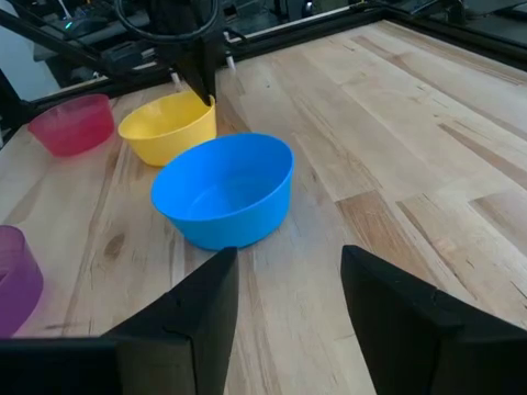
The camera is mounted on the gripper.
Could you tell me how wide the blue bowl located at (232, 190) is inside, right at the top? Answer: 0.114 m
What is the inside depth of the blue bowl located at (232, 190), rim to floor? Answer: 0.044 m
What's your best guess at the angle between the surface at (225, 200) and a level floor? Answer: 3 degrees
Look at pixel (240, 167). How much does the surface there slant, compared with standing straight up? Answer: 20 degrees
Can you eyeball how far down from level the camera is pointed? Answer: 37 degrees
